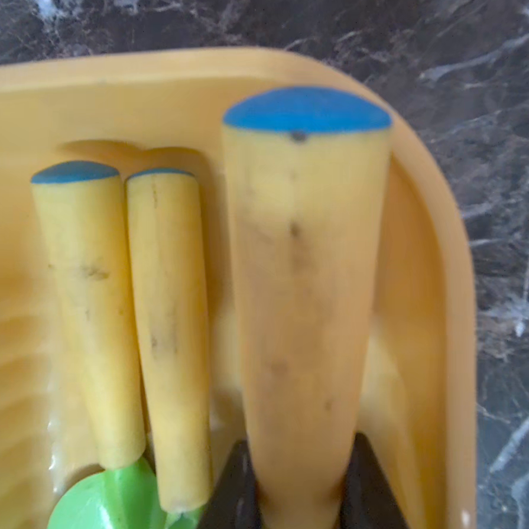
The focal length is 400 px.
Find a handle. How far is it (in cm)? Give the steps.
Pixel: (78, 190)
Opposite edges: (72, 162), (137, 459)
Size in the image = sqrt((137 - 72)^2 + (459 - 162)^2) = 304 px
Physical size ≈ 9.8 cm
Depth = focal length * physical size / size in the image = 400 * 9.8 / 304 = 12.9 cm
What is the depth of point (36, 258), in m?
0.149
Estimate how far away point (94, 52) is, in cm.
16.1
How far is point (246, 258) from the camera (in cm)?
6.5
